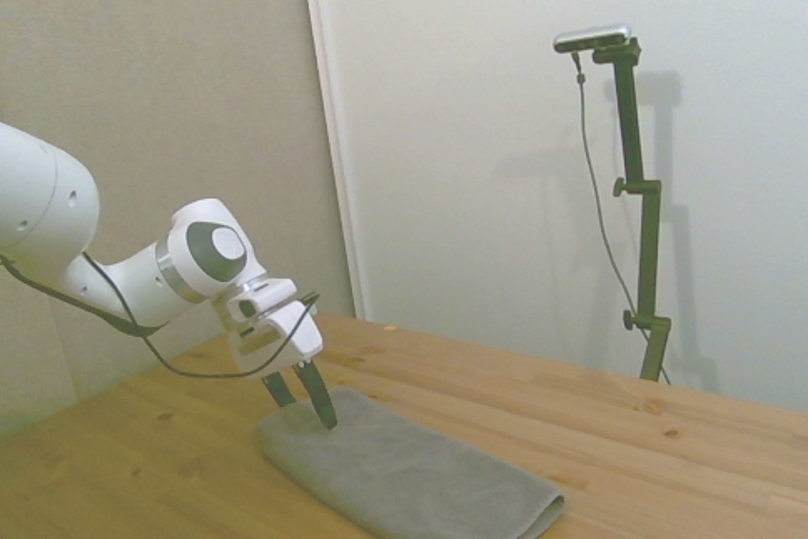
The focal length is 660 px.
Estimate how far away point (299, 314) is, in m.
0.843
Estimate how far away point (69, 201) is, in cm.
59.6
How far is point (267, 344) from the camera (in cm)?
88.2
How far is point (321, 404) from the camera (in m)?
0.866
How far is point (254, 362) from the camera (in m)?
0.933
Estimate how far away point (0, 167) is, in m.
0.540
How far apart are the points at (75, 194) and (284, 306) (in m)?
0.315
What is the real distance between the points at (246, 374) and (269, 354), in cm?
10.1
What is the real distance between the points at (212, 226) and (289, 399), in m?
0.288
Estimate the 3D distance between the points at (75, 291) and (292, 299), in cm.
25.8
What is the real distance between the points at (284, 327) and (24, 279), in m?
0.294
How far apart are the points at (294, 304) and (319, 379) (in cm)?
10.7
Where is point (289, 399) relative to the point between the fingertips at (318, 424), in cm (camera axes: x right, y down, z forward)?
-4.4, -2.6, 3.3
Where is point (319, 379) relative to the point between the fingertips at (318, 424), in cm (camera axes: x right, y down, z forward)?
0.6, -7.1, -4.0
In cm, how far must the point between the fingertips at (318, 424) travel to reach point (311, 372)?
9.3
